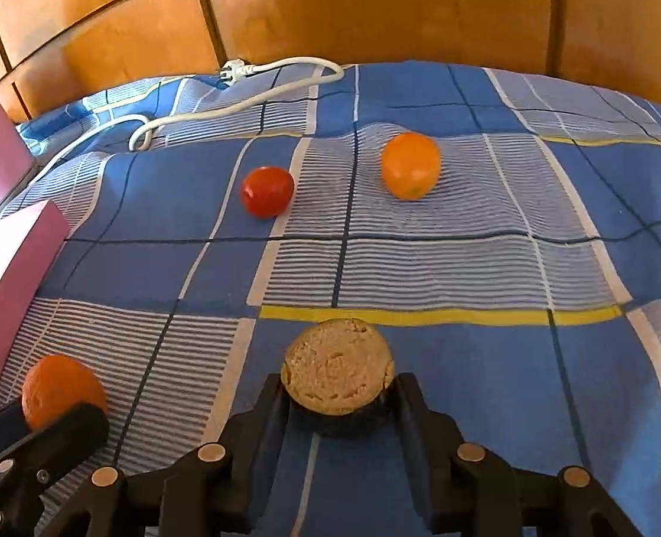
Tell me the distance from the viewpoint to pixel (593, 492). About 5 centimetres
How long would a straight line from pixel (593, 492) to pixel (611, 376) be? About 7 centimetres
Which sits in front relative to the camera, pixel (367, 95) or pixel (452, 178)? Pixel (452, 178)
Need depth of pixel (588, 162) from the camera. About 19 centimetres
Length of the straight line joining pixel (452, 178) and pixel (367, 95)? About 12 centimetres
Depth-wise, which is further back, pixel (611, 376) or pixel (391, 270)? Pixel (391, 270)
